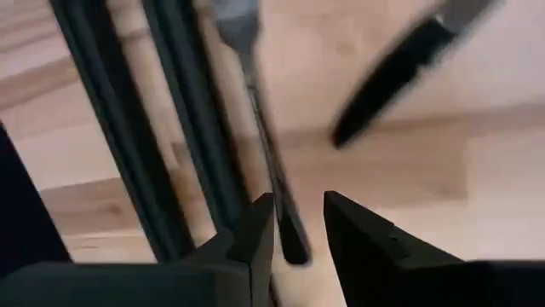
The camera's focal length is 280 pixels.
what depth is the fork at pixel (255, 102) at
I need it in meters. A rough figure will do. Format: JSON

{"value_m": 0.16}

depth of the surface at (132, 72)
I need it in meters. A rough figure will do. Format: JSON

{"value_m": 0.17}

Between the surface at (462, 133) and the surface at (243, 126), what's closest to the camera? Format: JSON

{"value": "surface at (462, 133)"}

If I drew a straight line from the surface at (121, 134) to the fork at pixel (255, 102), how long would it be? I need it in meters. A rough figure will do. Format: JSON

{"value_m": 0.09}

